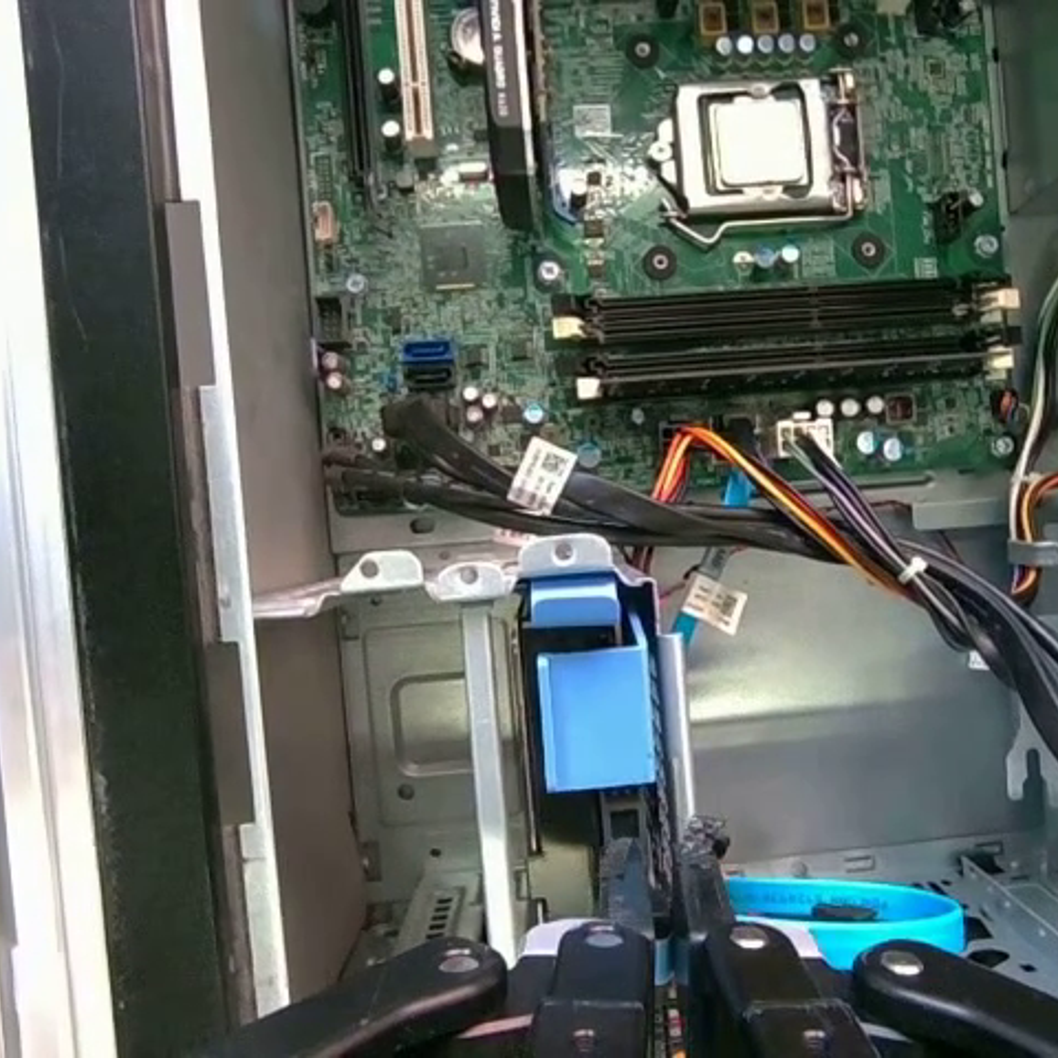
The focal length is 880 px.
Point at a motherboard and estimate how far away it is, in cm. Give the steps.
Pixel: (609, 221)
Endpoints: (311, 243), (1001, 243)
Size in the image = 1001 - 311 = 690 px
True size ~ 24.7 cm
Depth = focal length * true size / size in the image = 880 * 24.7 / 690 = 31.5 cm
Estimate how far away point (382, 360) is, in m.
0.302
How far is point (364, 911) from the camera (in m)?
0.302
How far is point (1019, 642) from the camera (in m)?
0.239
